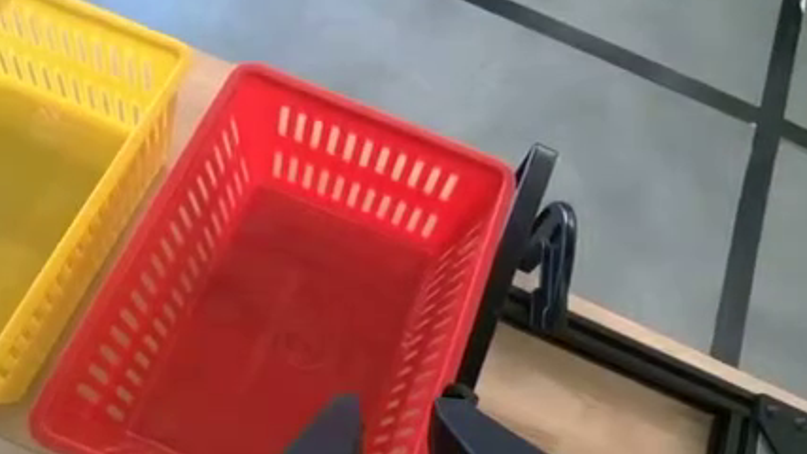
Operator: Tell me the sideways offset of the red basket seen at (293, 330) relative to the end effector. Tell me briefly.
Robot: Something like 0.029 m left.
Operator: The red basket seen at (293, 330): how far in front of the fingers, along the direction the hand points? Tell me briefly.
Robot: Estimated 0.140 m.
